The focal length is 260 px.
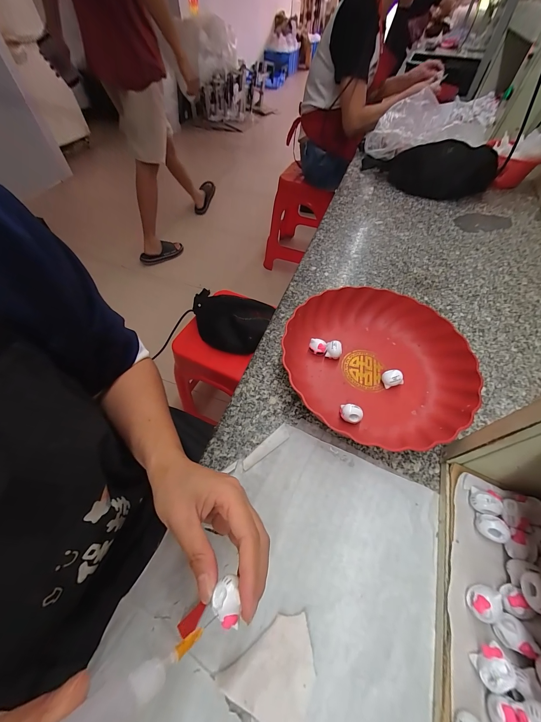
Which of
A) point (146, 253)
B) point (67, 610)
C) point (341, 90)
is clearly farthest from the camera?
point (146, 253)

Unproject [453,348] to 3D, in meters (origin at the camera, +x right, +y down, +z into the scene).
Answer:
(0.255, -0.017, 0.367)

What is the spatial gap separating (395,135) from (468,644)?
0.97m

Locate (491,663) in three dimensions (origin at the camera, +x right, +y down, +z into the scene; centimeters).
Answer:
(16.3, 22.3, 19.4)

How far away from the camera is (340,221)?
62.7cm

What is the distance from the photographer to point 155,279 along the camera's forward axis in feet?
5.71

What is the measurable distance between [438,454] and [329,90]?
1.38m

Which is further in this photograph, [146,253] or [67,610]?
[146,253]

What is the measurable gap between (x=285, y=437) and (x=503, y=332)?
0.41 meters

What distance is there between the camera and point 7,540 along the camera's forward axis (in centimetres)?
18.2

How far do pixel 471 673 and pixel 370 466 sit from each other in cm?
16.0

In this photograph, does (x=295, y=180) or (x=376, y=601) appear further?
(x=295, y=180)

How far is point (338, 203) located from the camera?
2.242 feet

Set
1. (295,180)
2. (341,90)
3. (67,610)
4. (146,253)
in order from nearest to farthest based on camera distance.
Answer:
(67,610) < (341,90) < (295,180) < (146,253)

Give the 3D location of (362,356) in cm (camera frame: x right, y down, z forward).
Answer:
(13.7, -0.6, 39.1)

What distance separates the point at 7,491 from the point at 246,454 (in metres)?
0.20

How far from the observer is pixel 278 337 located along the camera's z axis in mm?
411

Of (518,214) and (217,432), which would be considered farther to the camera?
(518,214)

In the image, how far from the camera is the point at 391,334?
41.5cm

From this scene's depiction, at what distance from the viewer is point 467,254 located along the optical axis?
0.56 m

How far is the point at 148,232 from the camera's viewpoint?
1.76 meters

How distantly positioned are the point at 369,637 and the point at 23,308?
377mm

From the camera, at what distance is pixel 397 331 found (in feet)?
1.36
